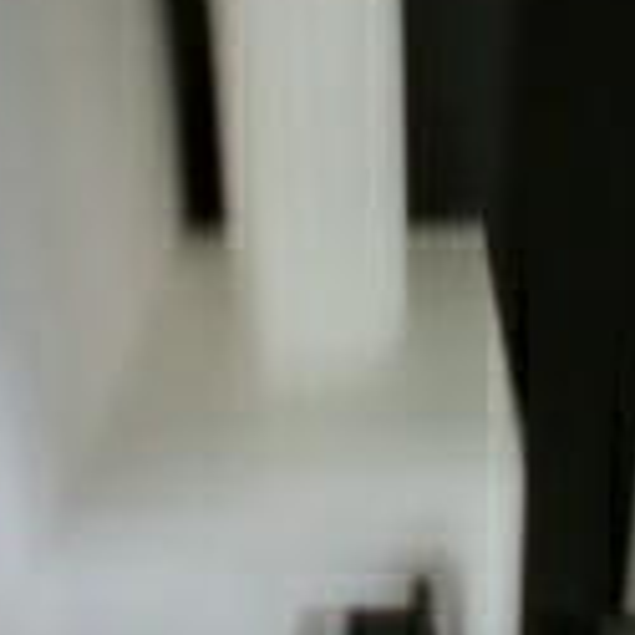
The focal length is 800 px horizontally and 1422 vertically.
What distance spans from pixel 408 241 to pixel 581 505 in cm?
2.7

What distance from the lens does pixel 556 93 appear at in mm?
83

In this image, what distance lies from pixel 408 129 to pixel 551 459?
1.10 inches

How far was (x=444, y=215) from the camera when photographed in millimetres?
89

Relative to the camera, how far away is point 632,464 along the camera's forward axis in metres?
0.093

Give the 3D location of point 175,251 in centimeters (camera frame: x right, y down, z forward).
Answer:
(-1.9, -0.5, 10.9)

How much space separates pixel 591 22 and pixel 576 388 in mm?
24

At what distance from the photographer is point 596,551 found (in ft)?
0.315

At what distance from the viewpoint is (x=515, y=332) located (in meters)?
0.090

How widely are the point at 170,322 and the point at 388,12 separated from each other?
0.120 ft

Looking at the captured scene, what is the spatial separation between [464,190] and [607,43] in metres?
0.018

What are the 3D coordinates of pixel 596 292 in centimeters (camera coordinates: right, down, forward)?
(3.2, -0.2, 8.8)

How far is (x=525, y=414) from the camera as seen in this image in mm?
92

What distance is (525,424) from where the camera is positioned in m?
0.092

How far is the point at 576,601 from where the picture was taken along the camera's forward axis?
0.098 metres

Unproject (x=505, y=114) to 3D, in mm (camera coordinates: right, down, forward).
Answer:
(20, -12, 84)

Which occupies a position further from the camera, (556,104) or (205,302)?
(205,302)

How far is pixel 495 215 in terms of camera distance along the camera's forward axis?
8.7 centimetres
